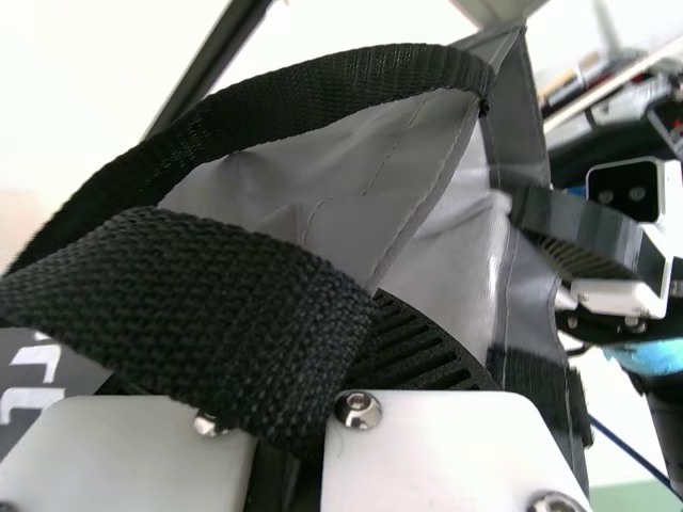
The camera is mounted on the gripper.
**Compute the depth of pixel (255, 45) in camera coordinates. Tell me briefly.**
Depth: 0.441 metres.

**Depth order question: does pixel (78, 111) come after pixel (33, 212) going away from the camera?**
No

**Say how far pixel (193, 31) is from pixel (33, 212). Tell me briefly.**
They're about 0.296 metres apart.

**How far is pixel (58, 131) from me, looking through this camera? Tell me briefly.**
About 0.439 metres from the camera.

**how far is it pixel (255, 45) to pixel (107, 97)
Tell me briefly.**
Looks like 0.162 metres.

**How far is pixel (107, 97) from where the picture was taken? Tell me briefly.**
It's about 0.424 metres away.

